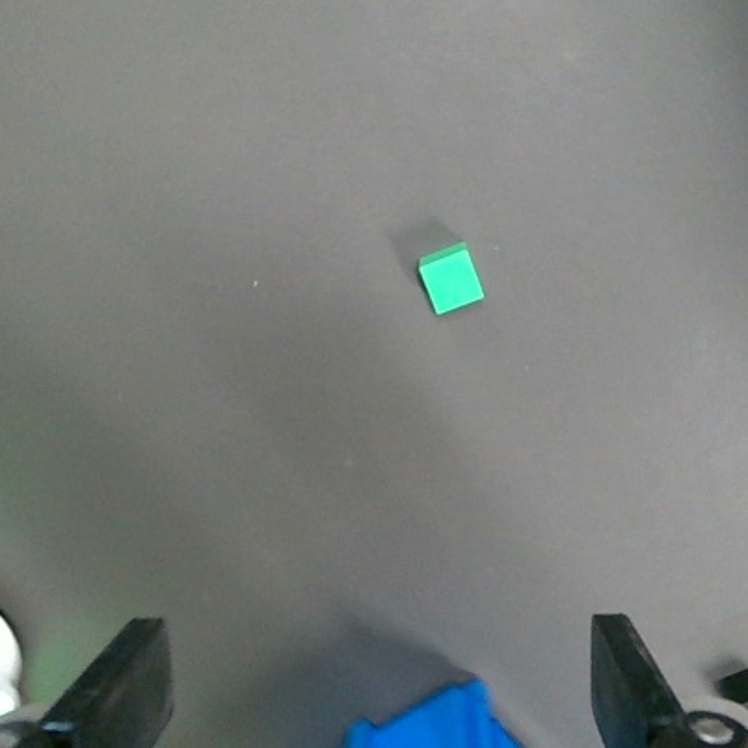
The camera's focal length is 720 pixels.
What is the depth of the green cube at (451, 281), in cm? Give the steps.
True span ≈ 4.1 cm
Endpoints: (440, 252), (461, 306)
Apparent span = √((461 − 440)² + (306 − 252)²) = 58 px
Depth = focal length × true span ÷ apparent span = 720 × 4.1 ÷ 58 = 50.9 cm
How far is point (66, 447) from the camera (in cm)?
57.8
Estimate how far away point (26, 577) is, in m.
0.621
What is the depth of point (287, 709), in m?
0.675
